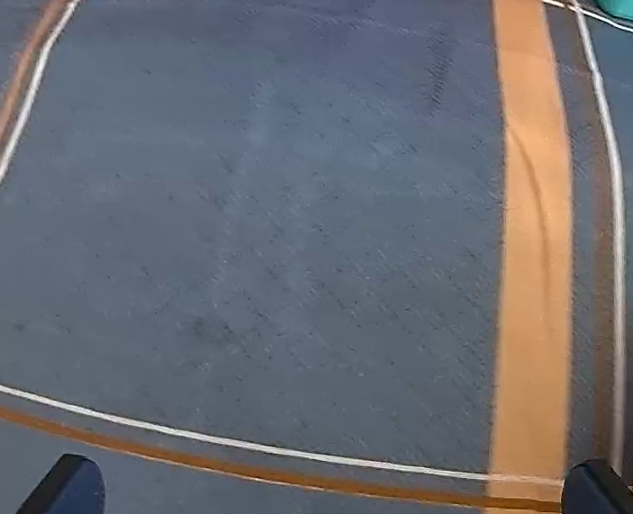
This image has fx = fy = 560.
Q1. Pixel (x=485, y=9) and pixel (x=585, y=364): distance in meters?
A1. approx. 0.164m

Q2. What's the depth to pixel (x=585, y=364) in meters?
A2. approx. 0.165m

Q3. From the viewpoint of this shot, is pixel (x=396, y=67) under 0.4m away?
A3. yes

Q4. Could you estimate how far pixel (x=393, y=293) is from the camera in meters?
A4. approx. 0.173m

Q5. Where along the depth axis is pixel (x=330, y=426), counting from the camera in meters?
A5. approx. 0.157m

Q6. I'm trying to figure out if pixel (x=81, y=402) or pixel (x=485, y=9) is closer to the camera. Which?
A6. pixel (x=81, y=402)

